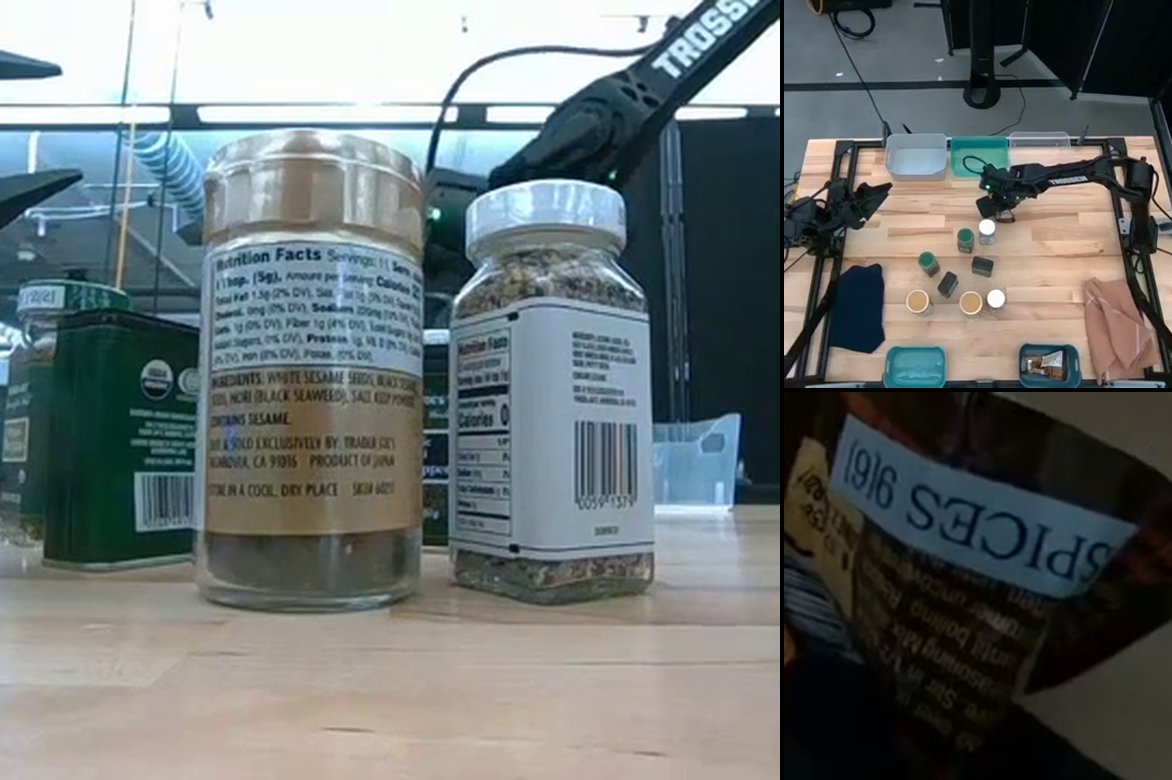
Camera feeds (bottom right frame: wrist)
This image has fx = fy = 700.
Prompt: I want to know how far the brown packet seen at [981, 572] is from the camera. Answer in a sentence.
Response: The depth of the brown packet seen at [981, 572] is 7.6 centimetres.

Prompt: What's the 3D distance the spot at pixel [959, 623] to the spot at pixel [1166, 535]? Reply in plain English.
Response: Straight-line distance, the spot at pixel [959, 623] to the spot at pixel [1166, 535]: 2.3 centimetres.

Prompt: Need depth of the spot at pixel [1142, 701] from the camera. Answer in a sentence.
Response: The spot at pixel [1142, 701] sits 12.2 centimetres from the camera.

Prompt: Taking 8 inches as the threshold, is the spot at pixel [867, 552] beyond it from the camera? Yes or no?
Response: No.

